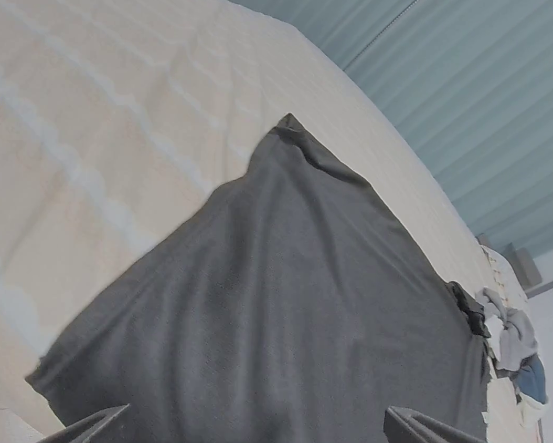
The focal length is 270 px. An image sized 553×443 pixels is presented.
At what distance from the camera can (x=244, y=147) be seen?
27.3cm

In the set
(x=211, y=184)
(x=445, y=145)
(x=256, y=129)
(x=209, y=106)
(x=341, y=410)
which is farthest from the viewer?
(x=445, y=145)

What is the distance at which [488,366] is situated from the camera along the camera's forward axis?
40.4 cm

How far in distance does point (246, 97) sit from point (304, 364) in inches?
12.65

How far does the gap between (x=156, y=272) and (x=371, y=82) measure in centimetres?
163.8

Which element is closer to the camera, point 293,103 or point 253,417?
point 253,417

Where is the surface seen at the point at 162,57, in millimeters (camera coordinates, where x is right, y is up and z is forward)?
(-125, 194, 284)

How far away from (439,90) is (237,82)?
1441 mm

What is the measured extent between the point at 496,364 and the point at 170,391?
76.0 centimetres

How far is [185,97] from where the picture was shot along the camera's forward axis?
26.3 centimetres

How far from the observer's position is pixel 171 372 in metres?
0.112

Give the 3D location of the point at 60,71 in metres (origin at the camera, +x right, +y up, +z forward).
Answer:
(-0.173, 0.136, 0.179)

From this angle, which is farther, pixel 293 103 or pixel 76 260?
pixel 293 103

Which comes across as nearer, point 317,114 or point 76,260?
point 76,260

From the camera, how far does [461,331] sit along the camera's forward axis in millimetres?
421

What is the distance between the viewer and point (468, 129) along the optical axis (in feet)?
4.458

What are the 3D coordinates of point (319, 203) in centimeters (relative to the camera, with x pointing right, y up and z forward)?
(4.5, 1.9, 29.1)

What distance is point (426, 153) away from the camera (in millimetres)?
1509

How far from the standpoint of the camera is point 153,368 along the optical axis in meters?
0.108

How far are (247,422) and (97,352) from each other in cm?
8.6

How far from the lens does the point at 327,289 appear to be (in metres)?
0.222

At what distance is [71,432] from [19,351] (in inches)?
2.69

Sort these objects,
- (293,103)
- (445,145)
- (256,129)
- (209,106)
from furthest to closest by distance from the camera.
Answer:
(445,145)
(293,103)
(256,129)
(209,106)
